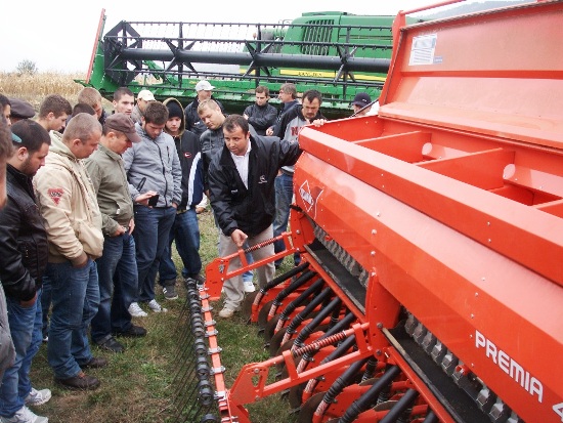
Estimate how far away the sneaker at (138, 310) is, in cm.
504.0
